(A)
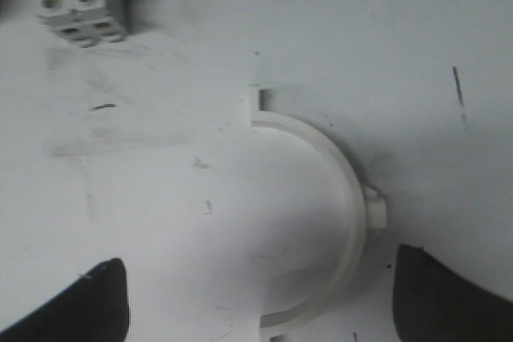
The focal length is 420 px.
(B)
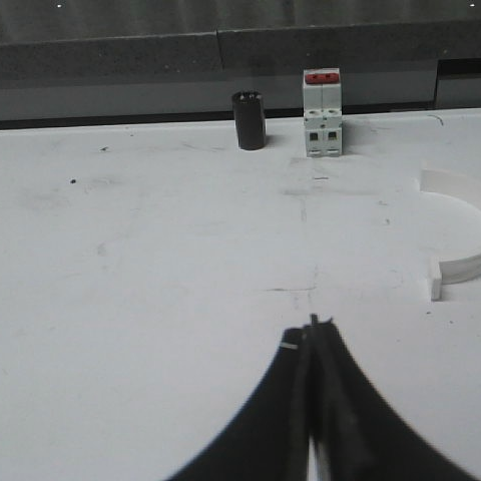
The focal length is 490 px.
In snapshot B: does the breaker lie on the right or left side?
Right.
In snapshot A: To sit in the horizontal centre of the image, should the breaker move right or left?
Right.
